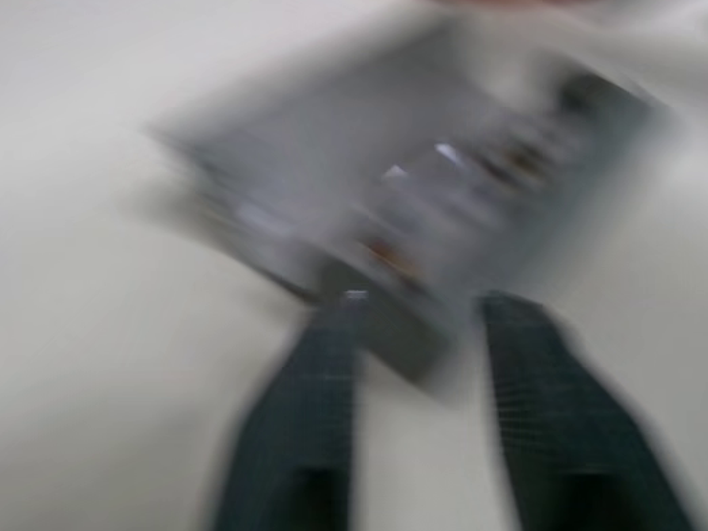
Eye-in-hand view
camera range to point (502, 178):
0.19 metres
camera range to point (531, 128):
0.21 metres
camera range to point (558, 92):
0.22 metres
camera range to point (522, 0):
0.35 metres
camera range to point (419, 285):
0.15 metres
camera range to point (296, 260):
0.19 metres
